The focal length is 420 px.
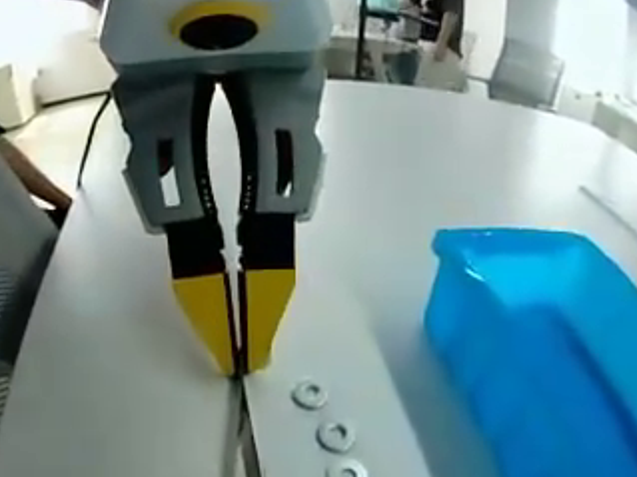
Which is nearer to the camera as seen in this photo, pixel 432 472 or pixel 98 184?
pixel 432 472

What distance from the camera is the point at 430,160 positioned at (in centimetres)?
44.0

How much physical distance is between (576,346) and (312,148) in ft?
0.61

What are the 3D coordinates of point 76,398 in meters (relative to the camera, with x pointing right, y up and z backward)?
(-0.105, -0.067, -0.152)

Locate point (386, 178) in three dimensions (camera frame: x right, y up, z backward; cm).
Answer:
(6.2, 5.6, -37.9)

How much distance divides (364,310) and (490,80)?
2.65 metres

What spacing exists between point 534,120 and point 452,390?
80.0cm

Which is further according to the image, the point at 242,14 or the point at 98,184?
the point at 98,184

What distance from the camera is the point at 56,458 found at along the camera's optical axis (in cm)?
12.5

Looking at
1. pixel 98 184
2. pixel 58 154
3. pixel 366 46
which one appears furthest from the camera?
pixel 58 154

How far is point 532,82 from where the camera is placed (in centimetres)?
223.9

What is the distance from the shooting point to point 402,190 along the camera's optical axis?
36.1 cm

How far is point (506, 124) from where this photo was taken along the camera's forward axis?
2.249 feet

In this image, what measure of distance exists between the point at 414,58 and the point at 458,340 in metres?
2.31

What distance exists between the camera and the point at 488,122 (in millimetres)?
663

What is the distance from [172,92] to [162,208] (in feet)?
0.15

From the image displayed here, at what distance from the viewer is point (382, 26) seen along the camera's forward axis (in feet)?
6.92

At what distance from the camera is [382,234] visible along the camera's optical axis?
11.54 inches

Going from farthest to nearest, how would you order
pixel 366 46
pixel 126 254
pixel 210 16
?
pixel 366 46 > pixel 126 254 > pixel 210 16

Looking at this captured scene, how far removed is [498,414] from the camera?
149mm

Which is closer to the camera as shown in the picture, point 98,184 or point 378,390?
point 378,390

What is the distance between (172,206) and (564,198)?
431 millimetres

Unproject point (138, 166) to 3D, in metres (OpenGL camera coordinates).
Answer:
(-0.067, 0.031, -0.153)
